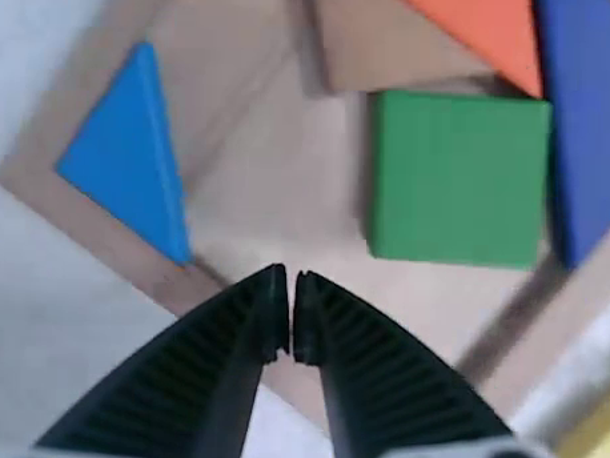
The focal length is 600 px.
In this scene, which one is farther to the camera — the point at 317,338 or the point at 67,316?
the point at 67,316

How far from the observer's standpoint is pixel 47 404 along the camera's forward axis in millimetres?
151

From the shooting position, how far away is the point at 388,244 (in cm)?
12.9

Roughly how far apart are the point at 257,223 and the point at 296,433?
0.05 metres

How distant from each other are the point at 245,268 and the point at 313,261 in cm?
1.6

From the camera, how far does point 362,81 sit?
125 mm

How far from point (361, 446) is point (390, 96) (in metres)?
0.07

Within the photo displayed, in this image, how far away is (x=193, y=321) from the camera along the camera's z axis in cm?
10.6

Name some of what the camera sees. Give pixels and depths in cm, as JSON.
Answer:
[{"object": "square wooden tray", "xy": [237, 77], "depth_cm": 13.1}, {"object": "green square", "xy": [458, 177], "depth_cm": 12.5}, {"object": "light blue triangle", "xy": [131, 151], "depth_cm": 13.0}, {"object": "tan triangle", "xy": [376, 29], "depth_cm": 12.2}]

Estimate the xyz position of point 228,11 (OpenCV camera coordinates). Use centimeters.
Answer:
(-1.7, -4.7, 12.8)

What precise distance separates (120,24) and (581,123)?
3.90 inches

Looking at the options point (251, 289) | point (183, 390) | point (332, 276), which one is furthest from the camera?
point (332, 276)

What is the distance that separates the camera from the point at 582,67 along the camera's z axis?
120mm

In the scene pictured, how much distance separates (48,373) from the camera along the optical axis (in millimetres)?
149

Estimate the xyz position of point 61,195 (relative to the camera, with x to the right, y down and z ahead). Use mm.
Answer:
(-54, -8, 135)

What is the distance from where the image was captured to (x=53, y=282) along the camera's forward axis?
5.67 inches

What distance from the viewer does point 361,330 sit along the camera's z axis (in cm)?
10.5

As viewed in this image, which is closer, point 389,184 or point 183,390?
point 183,390
